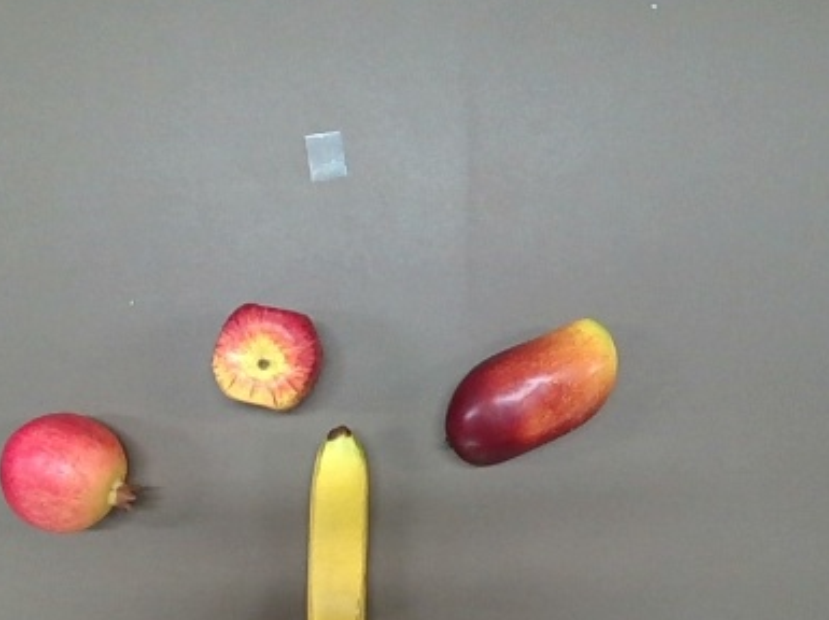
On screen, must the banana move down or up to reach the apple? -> Up
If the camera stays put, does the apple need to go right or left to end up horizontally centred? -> Right
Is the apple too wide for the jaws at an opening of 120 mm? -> No
